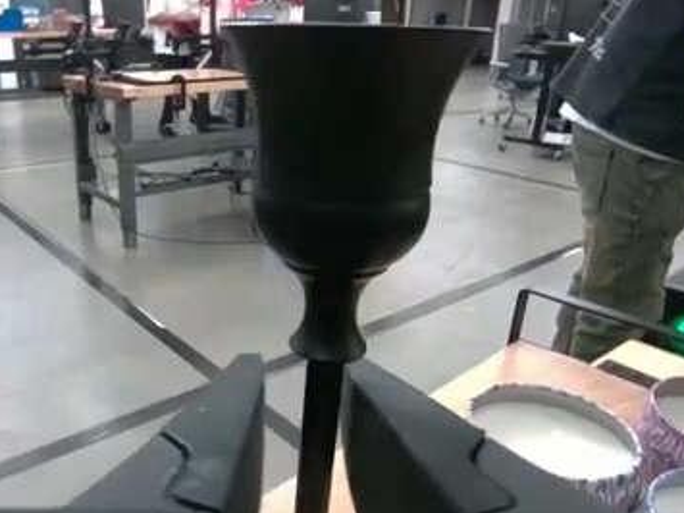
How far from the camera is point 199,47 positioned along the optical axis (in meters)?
3.786

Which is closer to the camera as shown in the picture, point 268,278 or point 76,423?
point 76,423

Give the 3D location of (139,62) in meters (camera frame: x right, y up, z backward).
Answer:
(-1.177, 1.126, -3.537)

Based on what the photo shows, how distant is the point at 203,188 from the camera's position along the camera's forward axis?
13.505 ft

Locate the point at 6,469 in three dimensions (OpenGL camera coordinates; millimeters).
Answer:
(-913, -582, -1561)

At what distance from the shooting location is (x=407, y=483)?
73 mm

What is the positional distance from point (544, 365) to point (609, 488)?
5.74 inches

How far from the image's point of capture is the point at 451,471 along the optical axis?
67 millimetres

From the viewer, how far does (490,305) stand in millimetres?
2843

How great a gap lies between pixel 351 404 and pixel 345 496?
0.522 feet

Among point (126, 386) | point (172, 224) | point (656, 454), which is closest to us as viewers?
point (656, 454)

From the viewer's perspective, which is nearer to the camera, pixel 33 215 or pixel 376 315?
pixel 376 315

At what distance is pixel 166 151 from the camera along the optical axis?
10.634 ft

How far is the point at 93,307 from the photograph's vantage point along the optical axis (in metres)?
2.488

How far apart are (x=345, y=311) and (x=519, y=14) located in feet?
18.295

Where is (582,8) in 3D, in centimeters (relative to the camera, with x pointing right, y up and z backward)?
(171.1, 178.7, -489.7)

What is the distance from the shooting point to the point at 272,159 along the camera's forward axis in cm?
8.1

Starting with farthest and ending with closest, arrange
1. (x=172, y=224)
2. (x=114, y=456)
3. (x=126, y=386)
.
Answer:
(x=172, y=224) > (x=126, y=386) > (x=114, y=456)

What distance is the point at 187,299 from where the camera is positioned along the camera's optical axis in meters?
2.648

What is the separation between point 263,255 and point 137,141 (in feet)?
2.873

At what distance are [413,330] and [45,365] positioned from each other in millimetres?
1415

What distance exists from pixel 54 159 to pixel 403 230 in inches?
204.00

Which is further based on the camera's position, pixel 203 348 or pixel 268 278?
pixel 268 278
